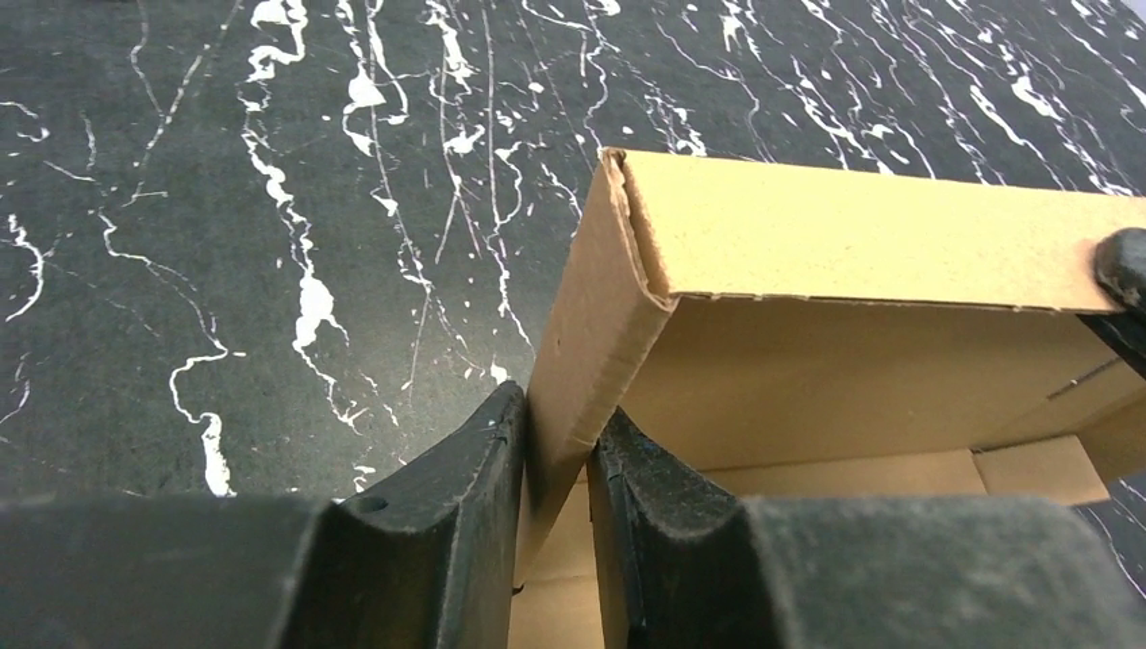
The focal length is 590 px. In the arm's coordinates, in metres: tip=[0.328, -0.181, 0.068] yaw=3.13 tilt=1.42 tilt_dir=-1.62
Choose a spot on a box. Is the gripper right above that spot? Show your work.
Box: at (857, 330)
Where the gripper would land: (553, 399)
Offset right in the picture ≈ 0.063 m
Offset up in the picture ≈ 0.009 m
Picture right, in the arm's axes = (cos(yaw), sin(yaw)) = (cos(3.13), sin(3.13)) = (-1.000, 0.012)
Picture up, in the arm's axes = (-sin(yaw), cos(yaw)) = (-0.012, -1.000)
Move = offset right × picture right + offset up × picture up = 0.063 × (-1.000, 0.012) + 0.009 × (-0.012, -1.000) = (-0.063, -0.008) m
New position = tip + move = (0.328, -0.181) + (-0.063, -0.008) = (0.265, -0.189) m
Length of the move = √((-0.063)² + (-0.008)²) = 0.064 m
Lined up (within 0.02 m)? 0.064 ≥ 0.02, so no
